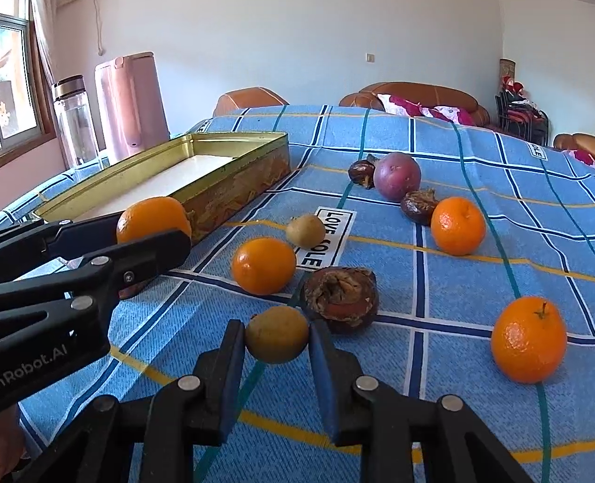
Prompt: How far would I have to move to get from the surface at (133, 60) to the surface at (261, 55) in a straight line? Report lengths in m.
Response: It's about 2.25m.

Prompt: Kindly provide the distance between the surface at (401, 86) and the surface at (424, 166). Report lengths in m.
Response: Roughly 2.74m in a straight line.

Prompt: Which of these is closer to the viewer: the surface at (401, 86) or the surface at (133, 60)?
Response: the surface at (133, 60)

